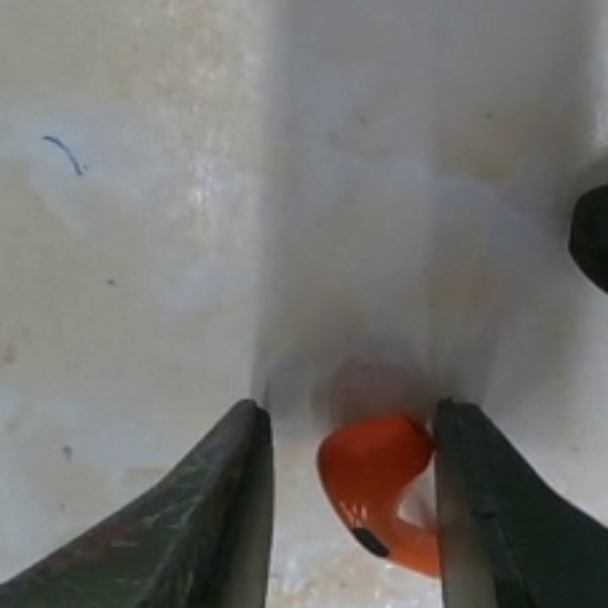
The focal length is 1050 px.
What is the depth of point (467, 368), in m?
0.15
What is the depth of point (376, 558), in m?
0.17
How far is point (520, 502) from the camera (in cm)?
10.3
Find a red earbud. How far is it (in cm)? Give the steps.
Pixel: (378, 488)
Edges: (372, 417), (382, 556)
Apparent span = √((382 - 372)² + (556 - 417)²) = 139 px
Physical span ≈ 2.0 cm
Distance from the camera = focal length × physical span / apparent span = 1050 × 2.0 / 139 = 15.1 cm
